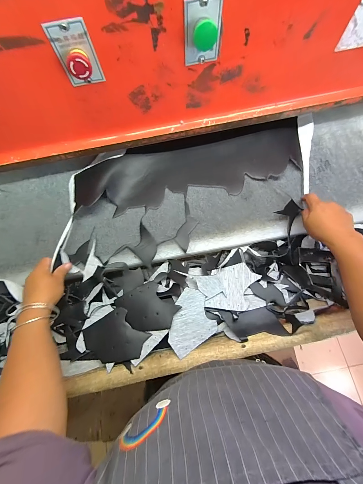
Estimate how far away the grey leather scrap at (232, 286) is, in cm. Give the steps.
Edge pixels: (196, 278), (260, 278)
Real span ≈ 14.1 cm
Span in the image = 260 - 196 = 64 px
Focal length ≈ 210 px
Distance = focal length · real span / span in the image = 210 · 14.1 / 64 = 46.3 cm
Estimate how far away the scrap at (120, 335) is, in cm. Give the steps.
Edge pixels: (96, 321), (135, 359)
Real span ≈ 11.2 cm
Span in the image = √((135 - 96)² + (359 - 321)²) = 54 px
Distance = focal length · real span / span in the image = 210 · 11.2 / 54 = 43.6 cm
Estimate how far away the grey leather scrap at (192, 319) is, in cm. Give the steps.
Edge pixels: (174, 352), (215, 320)
Real span ≈ 10.7 cm
Span in the image = √((215 - 174)² + (352 - 320)²) = 52 px
Distance = focal length · real span / span in the image = 210 · 10.7 / 52 = 43.2 cm
